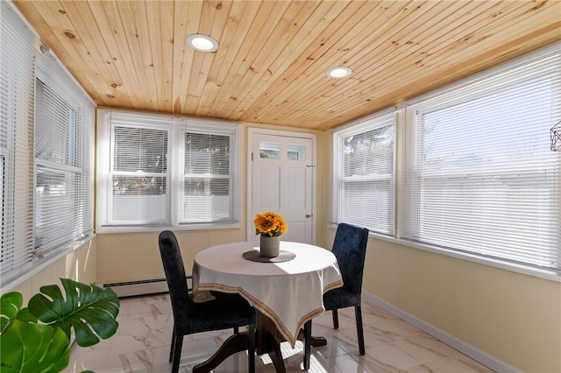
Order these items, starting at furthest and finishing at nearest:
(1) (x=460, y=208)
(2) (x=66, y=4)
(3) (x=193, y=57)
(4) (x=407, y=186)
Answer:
(4) (x=407, y=186) → (1) (x=460, y=208) → (3) (x=193, y=57) → (2) (x=66, y=4)

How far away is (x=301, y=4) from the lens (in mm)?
1473

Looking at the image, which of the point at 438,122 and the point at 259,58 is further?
the point at 438,122

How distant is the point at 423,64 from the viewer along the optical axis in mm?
2184

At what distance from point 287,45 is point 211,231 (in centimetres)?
268

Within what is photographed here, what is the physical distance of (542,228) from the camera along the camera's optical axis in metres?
1.92

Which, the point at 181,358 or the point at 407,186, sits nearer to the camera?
the point at 181,358

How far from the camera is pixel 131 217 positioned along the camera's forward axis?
3523 mm

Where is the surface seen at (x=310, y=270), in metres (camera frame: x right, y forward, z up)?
(0.20, 1.87, -0.55)

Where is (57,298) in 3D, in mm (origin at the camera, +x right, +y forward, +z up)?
(-893, 1130, -447)

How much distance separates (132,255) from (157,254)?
0.28 m

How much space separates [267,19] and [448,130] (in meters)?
1.92

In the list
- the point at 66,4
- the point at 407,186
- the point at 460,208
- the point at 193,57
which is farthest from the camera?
the point at 407,186

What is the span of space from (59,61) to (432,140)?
3.22 m

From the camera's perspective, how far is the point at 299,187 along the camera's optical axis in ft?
14.1

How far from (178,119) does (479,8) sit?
324cm

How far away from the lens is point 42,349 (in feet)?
2.65

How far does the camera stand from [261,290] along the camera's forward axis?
5.68ft

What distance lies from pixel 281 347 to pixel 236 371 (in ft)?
1.62

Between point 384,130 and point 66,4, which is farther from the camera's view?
point 384,130

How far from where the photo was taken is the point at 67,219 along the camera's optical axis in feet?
8.02

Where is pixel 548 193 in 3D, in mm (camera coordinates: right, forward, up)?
(1791, 1889, -50)

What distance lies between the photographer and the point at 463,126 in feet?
8.00
